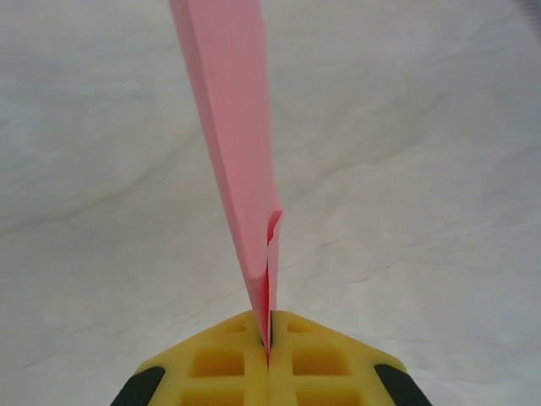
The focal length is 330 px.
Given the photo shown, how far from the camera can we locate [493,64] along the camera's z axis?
1.661 ft

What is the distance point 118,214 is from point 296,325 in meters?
0.286

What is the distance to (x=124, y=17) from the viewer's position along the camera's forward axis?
0.406 m

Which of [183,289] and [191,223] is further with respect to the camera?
[191,223]

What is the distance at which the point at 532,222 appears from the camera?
0.413m

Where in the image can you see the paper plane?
[232, 127]

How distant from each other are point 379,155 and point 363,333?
0.208 meters

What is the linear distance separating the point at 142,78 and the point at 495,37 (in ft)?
1.807

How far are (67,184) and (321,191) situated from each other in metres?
0.262

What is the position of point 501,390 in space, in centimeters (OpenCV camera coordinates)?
(23.8, 18.8, 33.1)

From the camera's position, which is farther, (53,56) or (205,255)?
(53,56)

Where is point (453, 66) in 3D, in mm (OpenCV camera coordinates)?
(279, -205, 489)

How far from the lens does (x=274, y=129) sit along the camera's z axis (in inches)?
15.29

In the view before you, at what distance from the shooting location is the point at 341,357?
0.224ft

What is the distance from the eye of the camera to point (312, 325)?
0.080 meters

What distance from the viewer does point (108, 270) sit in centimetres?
30.4

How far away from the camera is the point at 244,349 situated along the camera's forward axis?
0.230 ft

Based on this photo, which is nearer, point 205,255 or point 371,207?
point 205,255
